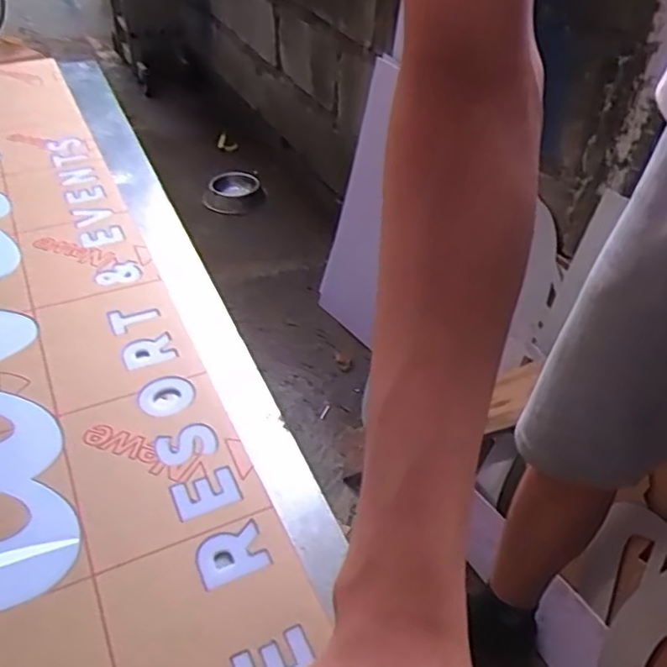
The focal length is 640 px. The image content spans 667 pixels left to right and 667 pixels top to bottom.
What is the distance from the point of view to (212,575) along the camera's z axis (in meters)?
0.271

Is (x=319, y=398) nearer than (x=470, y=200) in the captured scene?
No

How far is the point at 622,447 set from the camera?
62.2 cm

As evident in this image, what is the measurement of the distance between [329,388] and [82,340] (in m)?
1.072

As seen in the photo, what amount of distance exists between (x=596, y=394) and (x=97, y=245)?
0.467 meters

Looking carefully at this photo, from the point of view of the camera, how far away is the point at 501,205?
273mm

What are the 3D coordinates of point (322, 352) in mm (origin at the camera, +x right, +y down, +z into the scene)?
(-25, 45, 1535)

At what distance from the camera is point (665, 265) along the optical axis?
50.2 centimetres

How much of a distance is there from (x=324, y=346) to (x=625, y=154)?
0.839m

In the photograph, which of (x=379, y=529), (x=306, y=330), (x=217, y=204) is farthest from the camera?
(x=217, y=204)

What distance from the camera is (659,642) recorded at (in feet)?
2.764

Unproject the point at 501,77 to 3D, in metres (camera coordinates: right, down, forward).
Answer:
(0.073, -0.111, 0.278)

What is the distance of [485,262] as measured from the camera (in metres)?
0.265

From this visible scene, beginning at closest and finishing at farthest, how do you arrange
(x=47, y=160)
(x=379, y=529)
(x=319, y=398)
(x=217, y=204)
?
(x=379, y=529) → (x=47, y=160) → (x=319, y=398) → (x=217, y=204)

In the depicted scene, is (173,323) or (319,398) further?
(319,398)

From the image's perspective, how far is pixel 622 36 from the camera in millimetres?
853

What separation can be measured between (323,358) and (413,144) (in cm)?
124.8

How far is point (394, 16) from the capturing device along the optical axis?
1.351m

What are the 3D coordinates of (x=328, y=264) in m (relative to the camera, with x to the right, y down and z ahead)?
(-0.014, -0.175, 1.615)

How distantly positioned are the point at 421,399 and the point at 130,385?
18.2 cm

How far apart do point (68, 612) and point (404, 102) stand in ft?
0.860

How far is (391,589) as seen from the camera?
0.705 feet

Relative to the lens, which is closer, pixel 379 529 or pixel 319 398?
pixel 379 529
